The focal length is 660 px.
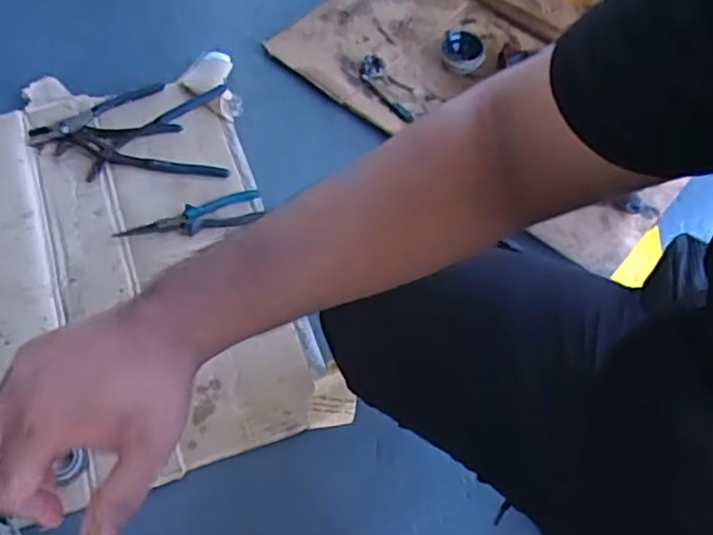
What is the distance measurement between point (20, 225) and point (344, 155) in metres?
0.455

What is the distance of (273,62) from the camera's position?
1.054 meters

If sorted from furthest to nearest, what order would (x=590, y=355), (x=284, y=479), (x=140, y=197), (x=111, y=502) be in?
1. (x=140, y=197)
2. (x=284, y=479)
3. (x=590, y=355)
4. (x=111, y=502)

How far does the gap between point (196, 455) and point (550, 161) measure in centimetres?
54.3

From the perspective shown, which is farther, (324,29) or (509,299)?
(324,29)

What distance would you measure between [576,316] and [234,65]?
71.1cm

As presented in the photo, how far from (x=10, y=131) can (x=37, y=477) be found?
759 millimetres

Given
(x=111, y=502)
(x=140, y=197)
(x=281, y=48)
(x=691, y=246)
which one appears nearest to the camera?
(x=111, y=502)

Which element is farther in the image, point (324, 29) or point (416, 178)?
point (324, 29)

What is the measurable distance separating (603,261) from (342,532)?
1.634 feet

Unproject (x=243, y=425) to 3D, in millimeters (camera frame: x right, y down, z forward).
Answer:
(-130, 183, 765)

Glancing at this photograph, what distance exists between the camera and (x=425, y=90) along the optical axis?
1065 millimetres

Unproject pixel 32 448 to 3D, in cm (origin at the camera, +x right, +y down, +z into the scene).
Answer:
(-16.1, 9.0, 32.8)

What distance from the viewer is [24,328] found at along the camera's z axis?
2.632 feet

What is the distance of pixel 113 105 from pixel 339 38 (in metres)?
0.379

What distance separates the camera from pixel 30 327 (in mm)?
804

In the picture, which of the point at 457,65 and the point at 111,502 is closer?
the point at 111,502

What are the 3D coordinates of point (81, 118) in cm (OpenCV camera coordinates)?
(-39.6, -21.4, 95.3)

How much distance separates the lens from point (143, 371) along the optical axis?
34.9 centimetres

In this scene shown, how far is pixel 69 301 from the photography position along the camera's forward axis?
83.3cm

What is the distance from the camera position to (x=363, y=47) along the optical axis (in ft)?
3.578

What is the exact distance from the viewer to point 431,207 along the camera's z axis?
1.318ft

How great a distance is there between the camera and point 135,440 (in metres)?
0.335
